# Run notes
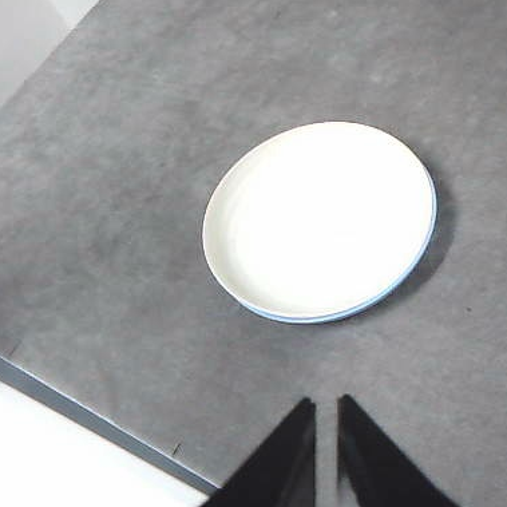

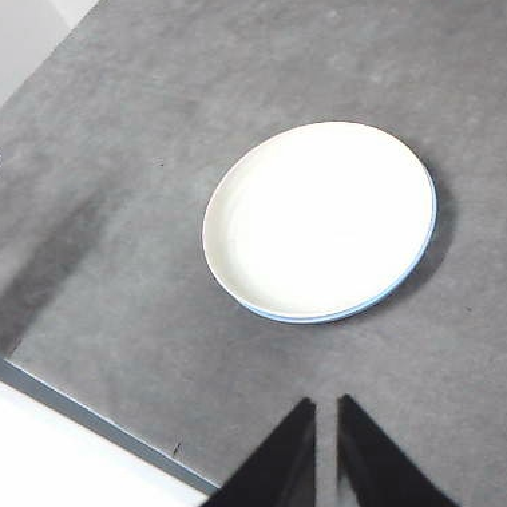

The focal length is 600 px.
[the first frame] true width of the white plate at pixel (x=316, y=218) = 7.8 in
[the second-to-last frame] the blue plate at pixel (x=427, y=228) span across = 7.8 in
